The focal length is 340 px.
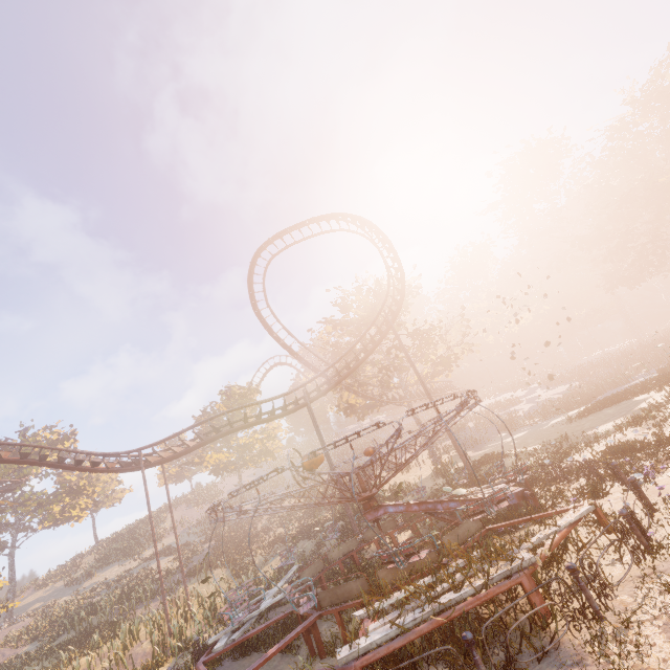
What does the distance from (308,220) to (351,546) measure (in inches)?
946

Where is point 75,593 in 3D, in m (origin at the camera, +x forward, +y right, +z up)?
(37.00, -28.62, -28.50)

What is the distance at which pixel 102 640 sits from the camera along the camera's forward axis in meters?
19.3

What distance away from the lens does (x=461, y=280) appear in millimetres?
61469

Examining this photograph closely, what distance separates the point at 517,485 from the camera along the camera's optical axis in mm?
13625

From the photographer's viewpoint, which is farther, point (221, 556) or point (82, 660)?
point (221, 556)

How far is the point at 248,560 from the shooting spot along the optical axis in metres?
25.9

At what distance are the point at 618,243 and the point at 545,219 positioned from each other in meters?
26.1

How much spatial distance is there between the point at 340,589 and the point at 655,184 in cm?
6329

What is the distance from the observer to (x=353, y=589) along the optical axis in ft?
26.4

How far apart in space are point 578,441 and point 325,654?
1669 centimetres

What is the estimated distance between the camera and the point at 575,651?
4.55 meters

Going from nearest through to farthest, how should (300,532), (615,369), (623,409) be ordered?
(623,409)
(300,532)
(615,369)

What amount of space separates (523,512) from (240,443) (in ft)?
136

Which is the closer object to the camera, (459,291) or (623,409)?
(623,409)

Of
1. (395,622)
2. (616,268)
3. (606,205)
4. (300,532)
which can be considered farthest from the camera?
(616,268)

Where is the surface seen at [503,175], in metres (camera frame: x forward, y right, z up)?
(62.62, 31.41, 29.84)

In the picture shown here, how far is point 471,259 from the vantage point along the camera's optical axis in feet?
194

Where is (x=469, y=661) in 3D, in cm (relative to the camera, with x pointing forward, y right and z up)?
(491, 197, -478)

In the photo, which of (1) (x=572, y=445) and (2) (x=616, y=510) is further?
(1) (x=572, y=445)

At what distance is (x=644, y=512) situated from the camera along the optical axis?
7516 millimetres

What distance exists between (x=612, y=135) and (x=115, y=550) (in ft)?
310

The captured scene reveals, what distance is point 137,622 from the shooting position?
17.8 meters
